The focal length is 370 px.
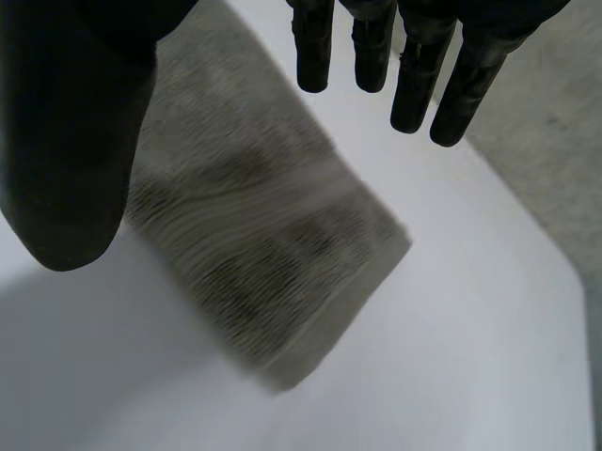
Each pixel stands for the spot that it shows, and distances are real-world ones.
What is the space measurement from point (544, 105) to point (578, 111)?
42mm

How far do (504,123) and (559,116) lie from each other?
0.070 meters

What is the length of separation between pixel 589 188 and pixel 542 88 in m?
0.166

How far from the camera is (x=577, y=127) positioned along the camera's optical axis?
0.526 m

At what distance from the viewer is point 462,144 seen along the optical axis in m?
0.585

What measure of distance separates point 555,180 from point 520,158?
0.061 metres

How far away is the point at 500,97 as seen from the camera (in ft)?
1.841

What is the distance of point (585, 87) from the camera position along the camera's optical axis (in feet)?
1.650

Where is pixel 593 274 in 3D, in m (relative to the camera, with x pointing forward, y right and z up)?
(0.592, 0.477, -0.085)

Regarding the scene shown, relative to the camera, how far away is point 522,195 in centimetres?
60.1

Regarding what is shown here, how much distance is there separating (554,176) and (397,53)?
31.4cm

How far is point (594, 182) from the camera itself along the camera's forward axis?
0.542m

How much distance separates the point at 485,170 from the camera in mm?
589

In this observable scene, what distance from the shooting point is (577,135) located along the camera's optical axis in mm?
530

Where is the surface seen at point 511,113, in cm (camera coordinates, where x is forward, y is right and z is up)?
(56.2, 32.7, 16.7)

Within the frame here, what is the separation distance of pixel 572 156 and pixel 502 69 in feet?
0.543

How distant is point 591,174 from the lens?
54.0cm

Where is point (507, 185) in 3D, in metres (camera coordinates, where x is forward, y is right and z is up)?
(0.607, 0.345, 0.061)
